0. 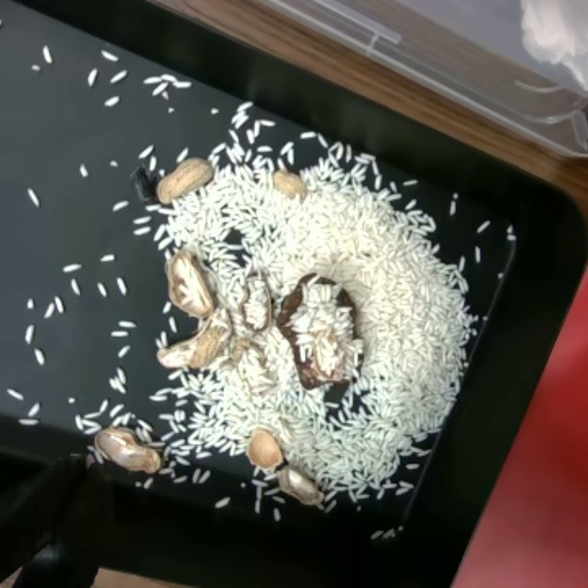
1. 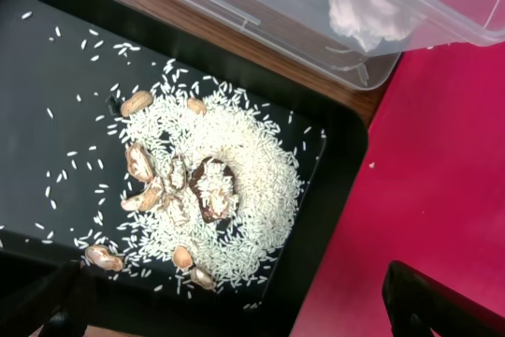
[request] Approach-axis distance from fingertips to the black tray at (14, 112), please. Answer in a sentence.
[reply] Projected onto the approach axis, the distance from the fingertips to the black tray at (14, 112) comes to 11.7 cm.
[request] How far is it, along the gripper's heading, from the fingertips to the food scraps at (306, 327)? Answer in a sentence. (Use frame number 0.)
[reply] The forward distance from the fingertips along the gripper's pointing direction to the food scraps at (306, 327) is 10.0 cm.
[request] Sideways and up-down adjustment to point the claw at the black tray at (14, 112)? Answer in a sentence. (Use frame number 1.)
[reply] In the plane at right angles to the fingers, the tool must move to align with the black tray at (14, 112) by 14.3 cm to the left and 2.0 cm up.
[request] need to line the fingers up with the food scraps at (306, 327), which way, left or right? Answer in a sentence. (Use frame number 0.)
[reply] Relative to the gripper, the food scraps at (306, 327) are on the left.
